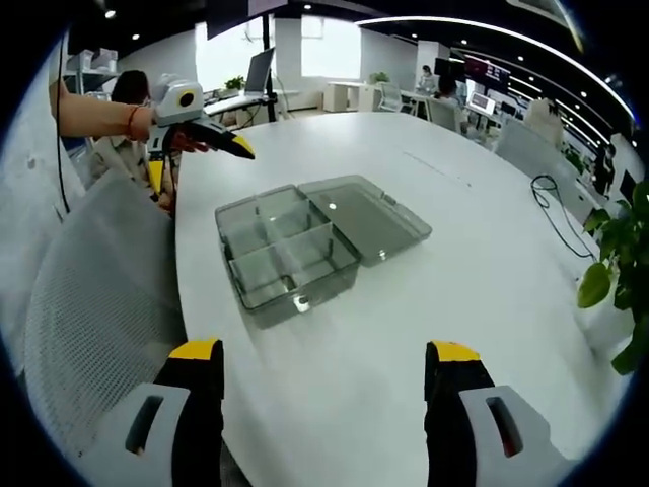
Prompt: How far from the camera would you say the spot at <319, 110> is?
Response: Roughly 4269 mm.

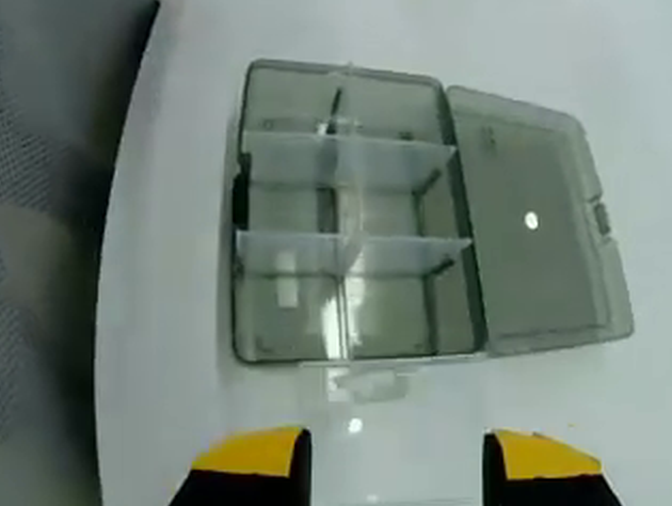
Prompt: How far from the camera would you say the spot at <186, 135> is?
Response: Roughly 261 mm.

